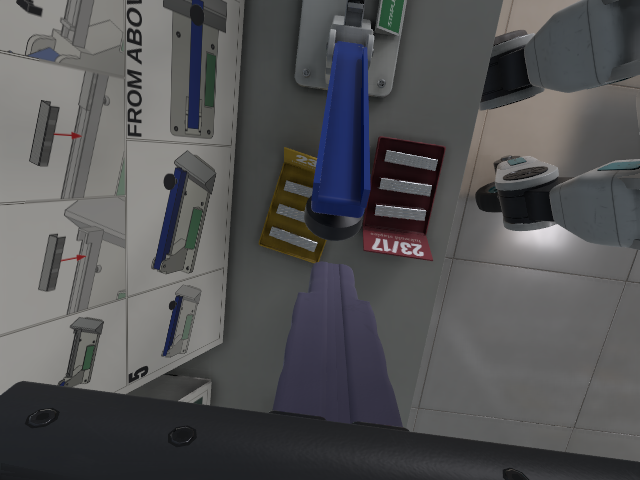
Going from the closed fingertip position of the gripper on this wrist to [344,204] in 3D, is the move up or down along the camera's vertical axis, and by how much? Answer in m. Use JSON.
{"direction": "up", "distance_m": 0.041}

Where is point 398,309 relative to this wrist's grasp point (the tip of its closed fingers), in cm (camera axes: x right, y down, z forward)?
(9.9, 6.9, 30.1)

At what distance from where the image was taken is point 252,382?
540mm

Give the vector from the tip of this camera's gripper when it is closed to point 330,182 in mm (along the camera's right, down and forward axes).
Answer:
(0, -53, -11)

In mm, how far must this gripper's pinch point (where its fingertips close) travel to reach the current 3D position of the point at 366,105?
117

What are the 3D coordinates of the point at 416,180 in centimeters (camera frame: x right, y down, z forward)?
(11.7, -7.2, 46.2)

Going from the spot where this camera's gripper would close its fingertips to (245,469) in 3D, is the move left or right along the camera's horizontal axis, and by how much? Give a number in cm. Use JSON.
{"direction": "left", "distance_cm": 1.7}

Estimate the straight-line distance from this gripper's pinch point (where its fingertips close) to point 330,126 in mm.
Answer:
99

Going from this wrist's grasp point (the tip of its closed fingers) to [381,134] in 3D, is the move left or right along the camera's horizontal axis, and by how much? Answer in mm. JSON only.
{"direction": "right", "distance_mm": 67}

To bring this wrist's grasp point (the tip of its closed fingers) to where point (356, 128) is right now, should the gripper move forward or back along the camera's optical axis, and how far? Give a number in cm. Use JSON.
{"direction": "forward", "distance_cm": 3.2}

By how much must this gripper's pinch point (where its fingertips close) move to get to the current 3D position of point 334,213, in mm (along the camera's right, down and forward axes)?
(2, -37, -15)

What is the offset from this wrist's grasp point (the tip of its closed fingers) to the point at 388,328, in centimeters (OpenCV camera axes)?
(8.7, 9.6, 30.8)

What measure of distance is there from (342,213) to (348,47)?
21.9cm

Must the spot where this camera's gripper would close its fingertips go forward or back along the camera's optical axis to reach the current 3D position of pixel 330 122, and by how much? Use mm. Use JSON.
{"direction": "forward", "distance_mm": 34}

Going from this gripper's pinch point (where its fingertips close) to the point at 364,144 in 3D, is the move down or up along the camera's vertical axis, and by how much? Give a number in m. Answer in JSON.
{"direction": "up", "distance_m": 0.076}

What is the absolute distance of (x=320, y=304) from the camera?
149 millimetres

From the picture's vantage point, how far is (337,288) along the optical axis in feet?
0.558

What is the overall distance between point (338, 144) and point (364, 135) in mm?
16

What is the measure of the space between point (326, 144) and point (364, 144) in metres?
0.025

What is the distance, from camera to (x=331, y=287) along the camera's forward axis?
17.0 centimetres
